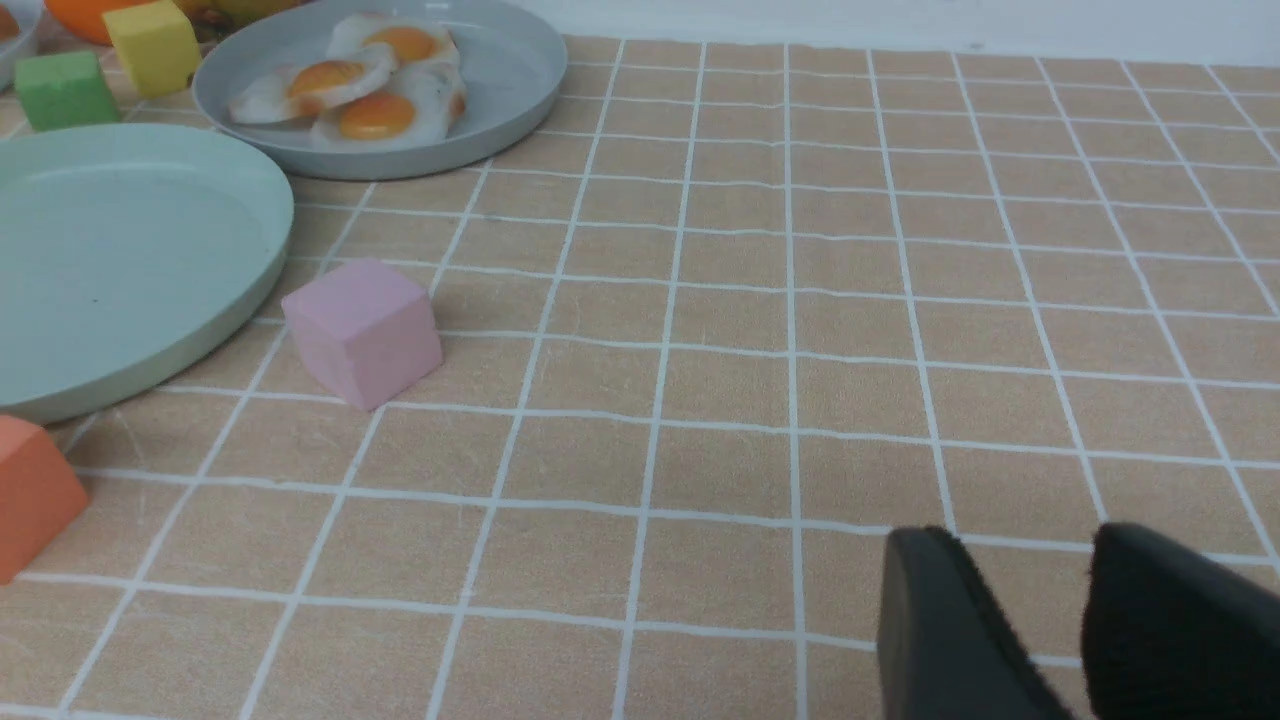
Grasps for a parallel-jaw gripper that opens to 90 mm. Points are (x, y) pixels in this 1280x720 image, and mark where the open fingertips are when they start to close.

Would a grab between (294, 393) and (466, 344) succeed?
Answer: Yes

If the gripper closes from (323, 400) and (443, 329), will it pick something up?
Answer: Yes

